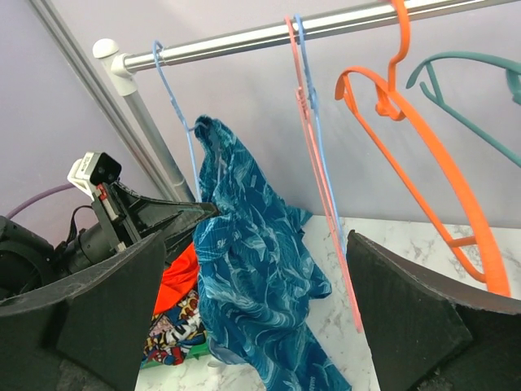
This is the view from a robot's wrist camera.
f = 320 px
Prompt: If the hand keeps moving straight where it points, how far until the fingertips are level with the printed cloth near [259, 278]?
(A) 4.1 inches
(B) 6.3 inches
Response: A

